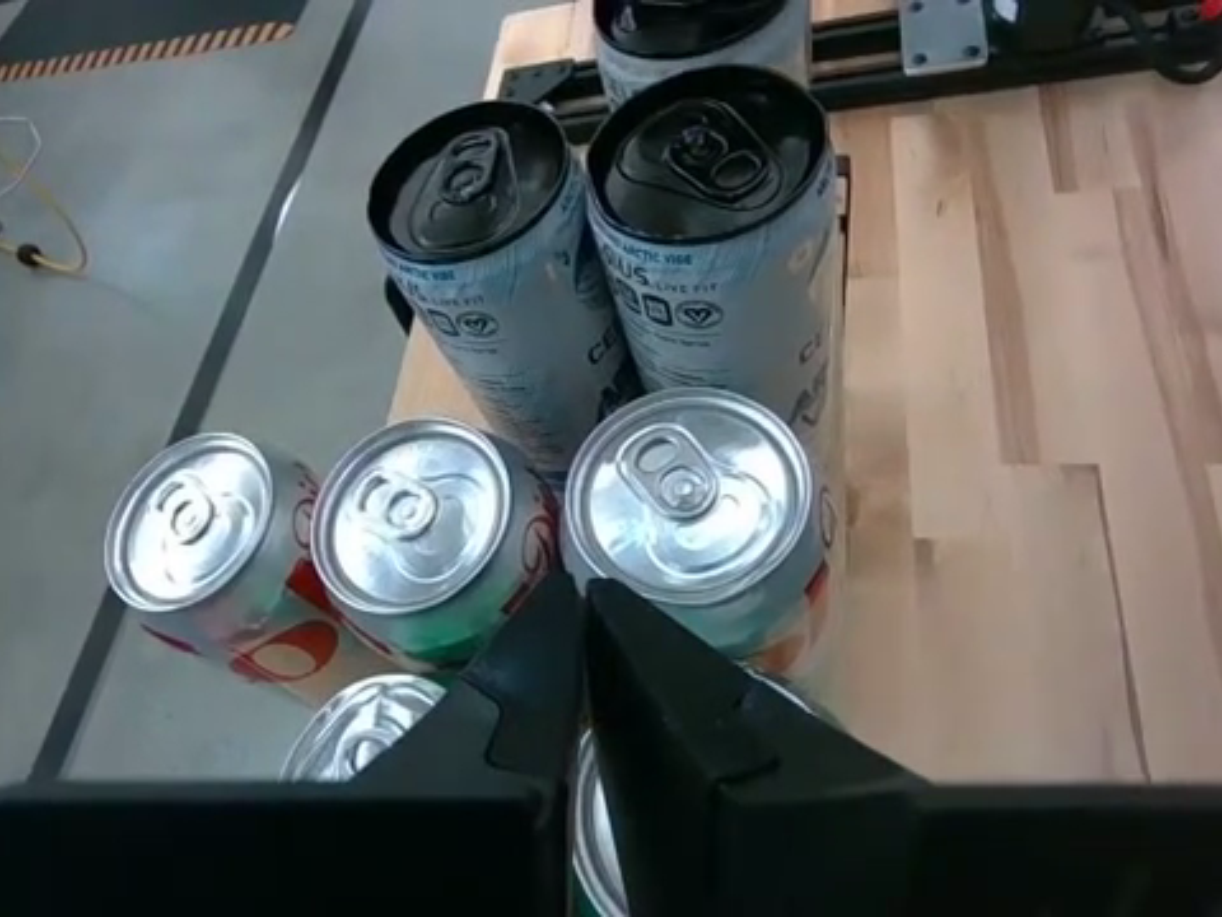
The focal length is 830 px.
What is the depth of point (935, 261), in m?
0.49
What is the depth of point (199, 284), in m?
2.04
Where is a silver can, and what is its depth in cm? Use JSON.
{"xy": [434, 523], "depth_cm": 20.0}
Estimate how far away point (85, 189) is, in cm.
240.9
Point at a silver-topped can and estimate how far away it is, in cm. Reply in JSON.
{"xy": [698, 500], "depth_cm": 18.0}
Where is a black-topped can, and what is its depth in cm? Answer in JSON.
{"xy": [660, 39], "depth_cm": 20.6}
